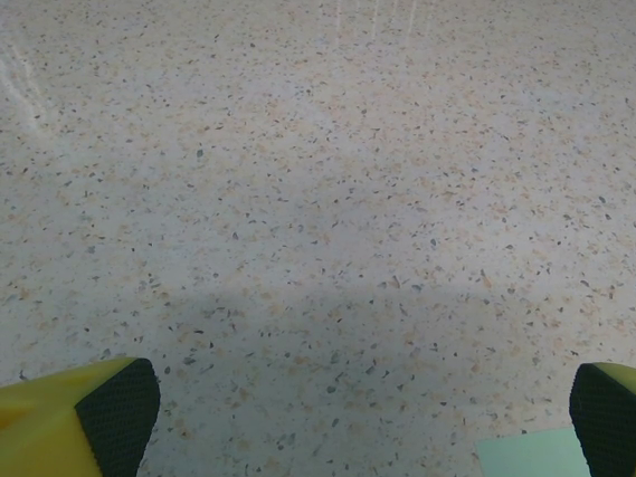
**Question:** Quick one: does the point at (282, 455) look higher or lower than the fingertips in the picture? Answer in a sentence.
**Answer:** In the picture, the point at (282, 455) appears lower than the fingertips.

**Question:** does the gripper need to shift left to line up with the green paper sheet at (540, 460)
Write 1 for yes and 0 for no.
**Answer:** 0

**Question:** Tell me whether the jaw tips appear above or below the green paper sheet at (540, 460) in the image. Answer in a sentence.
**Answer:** The jaw tips appear above the green paper sheet at (540, 460) in the image.

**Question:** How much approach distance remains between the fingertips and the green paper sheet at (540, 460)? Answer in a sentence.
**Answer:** Along where the gripper points, the separation between its tips and the green paper sheet at (540, 460) is 2.9 centimeters.

